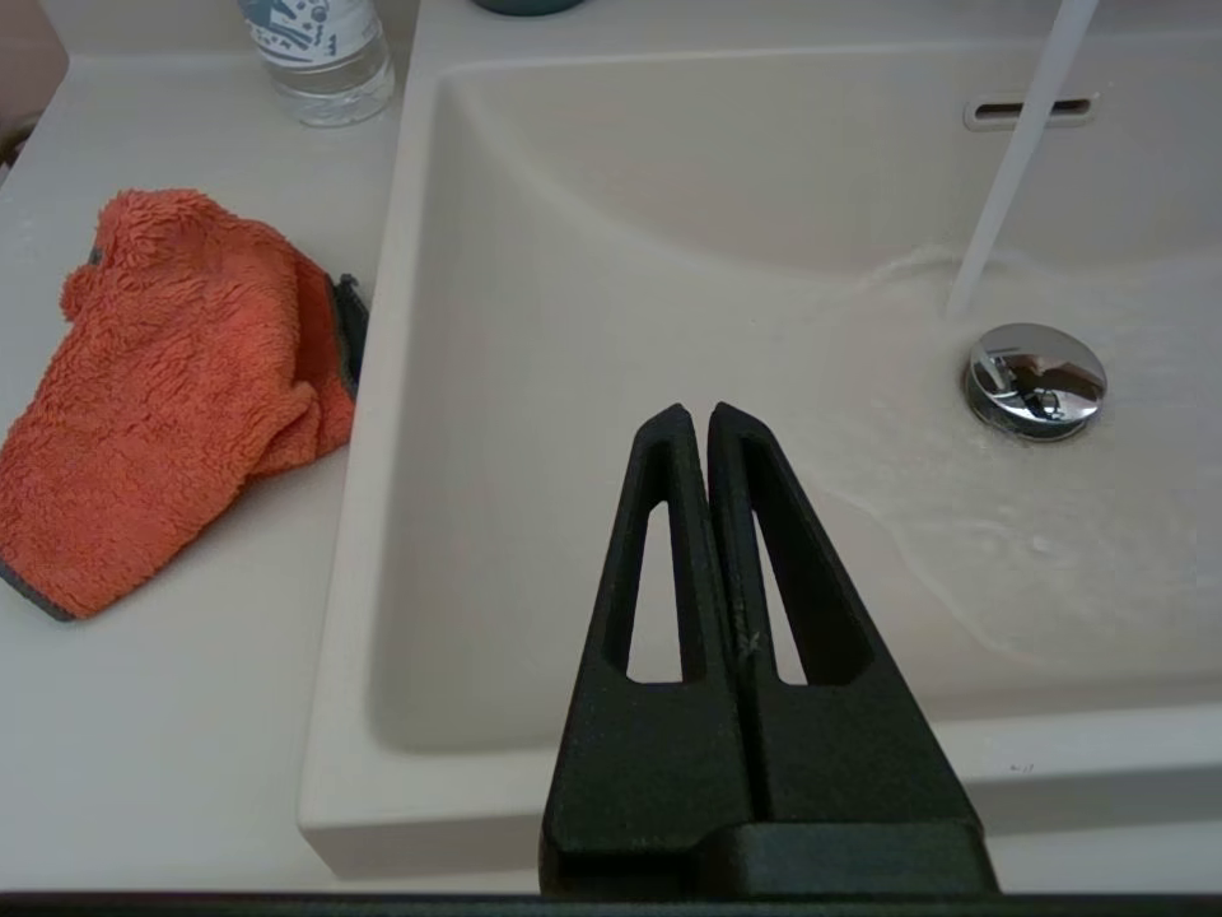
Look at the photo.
[request] is the chrome drain plug thinner than 9.5 cm across
Return a boolean.
[reply] true
